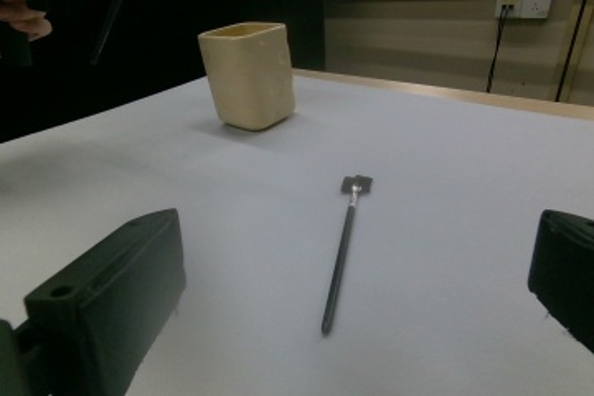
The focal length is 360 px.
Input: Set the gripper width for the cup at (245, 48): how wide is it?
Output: 9.8 cm
